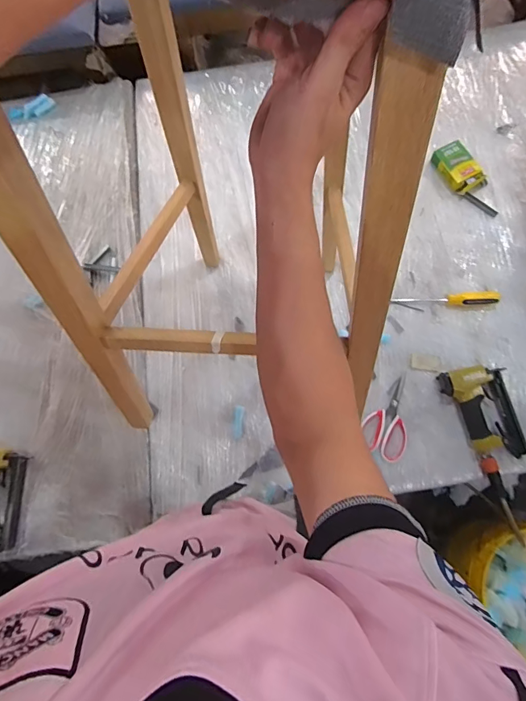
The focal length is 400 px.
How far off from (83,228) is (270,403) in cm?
85.1

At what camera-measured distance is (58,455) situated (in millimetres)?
900

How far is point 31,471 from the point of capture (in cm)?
89.4

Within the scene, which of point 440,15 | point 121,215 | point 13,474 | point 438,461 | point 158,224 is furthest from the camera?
point 121,215

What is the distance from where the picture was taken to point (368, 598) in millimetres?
233

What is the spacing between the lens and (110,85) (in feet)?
3.775

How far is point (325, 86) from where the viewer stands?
24.2 centimetres

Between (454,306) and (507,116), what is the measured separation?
57.1cm

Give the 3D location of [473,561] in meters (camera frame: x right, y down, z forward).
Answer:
(0.555, 0.551, 1.044)

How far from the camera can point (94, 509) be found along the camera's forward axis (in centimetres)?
87.1

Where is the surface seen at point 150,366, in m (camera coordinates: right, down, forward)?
(-0.247, 0.033, 0.924)

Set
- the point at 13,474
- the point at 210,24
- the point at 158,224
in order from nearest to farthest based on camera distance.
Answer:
the point at 158,224
the point at 13,474
the point at 210,24

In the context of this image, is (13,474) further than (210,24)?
No

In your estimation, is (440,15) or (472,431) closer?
(440,15)

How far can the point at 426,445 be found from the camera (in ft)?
2.674

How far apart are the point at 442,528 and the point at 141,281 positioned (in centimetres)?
118.2

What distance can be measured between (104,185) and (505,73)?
3.742ft

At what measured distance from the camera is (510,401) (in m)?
0.812

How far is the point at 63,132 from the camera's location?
111.4cm

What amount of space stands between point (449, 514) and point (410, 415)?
25.81 inches

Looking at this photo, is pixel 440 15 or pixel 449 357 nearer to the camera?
pixel 440 15

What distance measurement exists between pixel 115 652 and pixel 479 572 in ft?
3.554

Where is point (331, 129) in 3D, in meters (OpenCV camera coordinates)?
(0.047, -0.153, 0.264)
